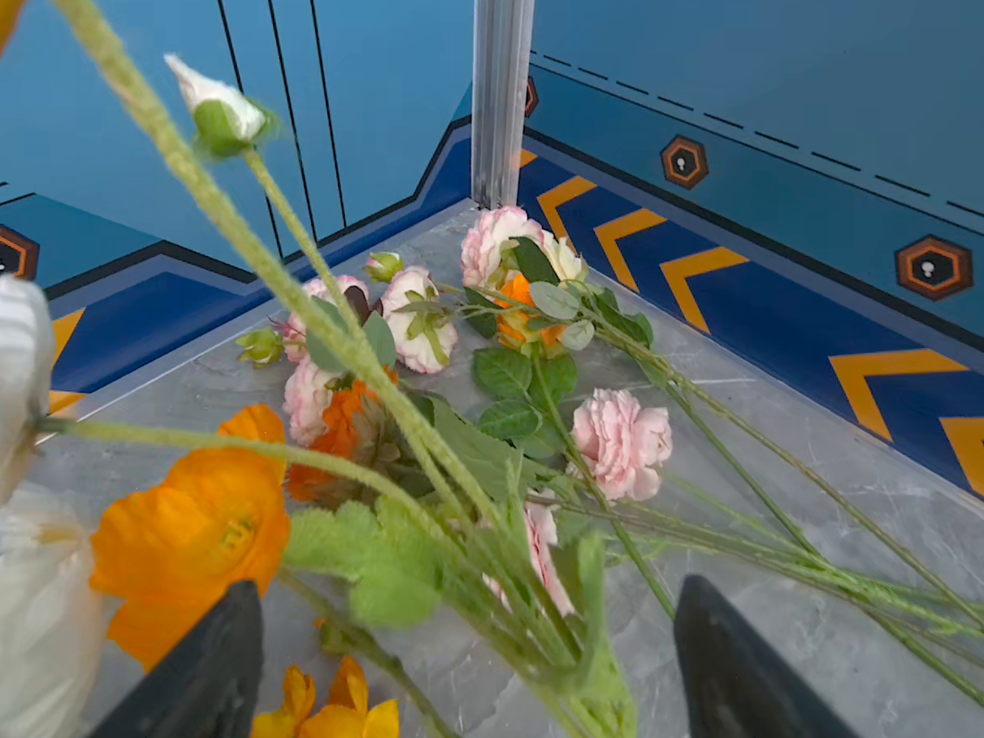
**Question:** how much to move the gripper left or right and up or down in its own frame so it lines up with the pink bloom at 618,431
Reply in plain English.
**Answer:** You'd move 97 millimeters to the right and 141 millimeters down.

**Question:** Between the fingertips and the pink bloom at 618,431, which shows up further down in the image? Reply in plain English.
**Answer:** In the image, the fingertips appear further down.

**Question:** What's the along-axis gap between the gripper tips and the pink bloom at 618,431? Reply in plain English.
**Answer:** Close to 214 millimeters.

